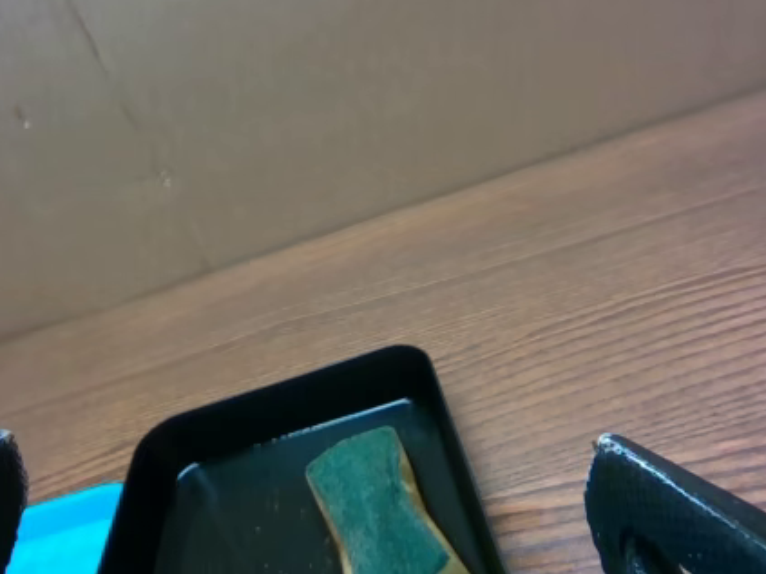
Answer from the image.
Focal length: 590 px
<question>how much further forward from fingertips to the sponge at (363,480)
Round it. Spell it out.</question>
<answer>Fourteen centimetres</answer>
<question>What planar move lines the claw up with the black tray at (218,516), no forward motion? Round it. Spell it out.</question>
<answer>Left by five centimetres / down by twenty-one centimetres</answer>
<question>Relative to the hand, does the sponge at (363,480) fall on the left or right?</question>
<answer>Right</answer>
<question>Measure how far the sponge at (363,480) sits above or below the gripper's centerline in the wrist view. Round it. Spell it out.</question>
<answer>Down by fifteen centimetres</answer>
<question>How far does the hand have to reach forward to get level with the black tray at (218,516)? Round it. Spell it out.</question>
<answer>Seventeen centimetres</answer>
